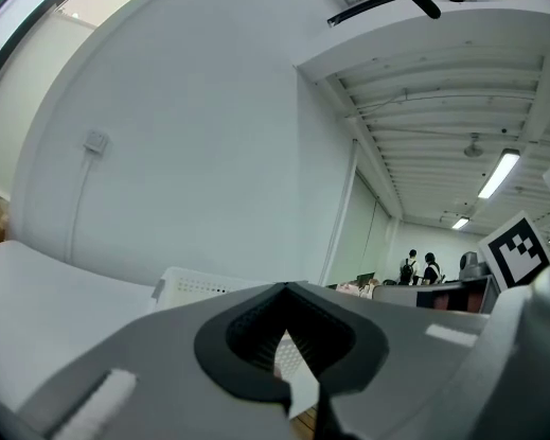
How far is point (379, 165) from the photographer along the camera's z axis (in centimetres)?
212.1

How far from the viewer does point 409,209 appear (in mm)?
3615

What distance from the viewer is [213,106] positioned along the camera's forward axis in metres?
0.72

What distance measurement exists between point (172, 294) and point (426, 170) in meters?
3.28

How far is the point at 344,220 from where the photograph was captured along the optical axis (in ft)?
7.13

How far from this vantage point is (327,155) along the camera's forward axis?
1419 mm

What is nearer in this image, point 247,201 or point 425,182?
point 247,201

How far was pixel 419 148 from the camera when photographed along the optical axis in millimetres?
1580

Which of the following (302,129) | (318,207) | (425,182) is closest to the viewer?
(302,129)

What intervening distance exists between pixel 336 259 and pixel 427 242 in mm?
3814

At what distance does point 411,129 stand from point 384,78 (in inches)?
30.89

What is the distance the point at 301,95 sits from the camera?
1.08 meters

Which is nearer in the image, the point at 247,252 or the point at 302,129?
the point at 247,252

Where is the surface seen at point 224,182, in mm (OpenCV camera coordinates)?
(-283, -202, 853)

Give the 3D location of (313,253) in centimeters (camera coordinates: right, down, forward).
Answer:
(36.5, 33.2, 150.6)

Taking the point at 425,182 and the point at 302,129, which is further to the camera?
the point at 425,182

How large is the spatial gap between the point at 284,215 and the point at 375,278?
4.44 metres

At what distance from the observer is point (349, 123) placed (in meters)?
1.49

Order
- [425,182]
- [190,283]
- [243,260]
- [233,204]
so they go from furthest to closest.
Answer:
1. [425,182]
2. [243,260]
3. [233,204]
4. [190,283]

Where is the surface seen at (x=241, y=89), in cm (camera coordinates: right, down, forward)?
(-22.0, -78.0, 78.2)

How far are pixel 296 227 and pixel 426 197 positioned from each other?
3.46 m

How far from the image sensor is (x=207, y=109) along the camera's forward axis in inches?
27.68

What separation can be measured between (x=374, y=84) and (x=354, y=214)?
182.6 cm
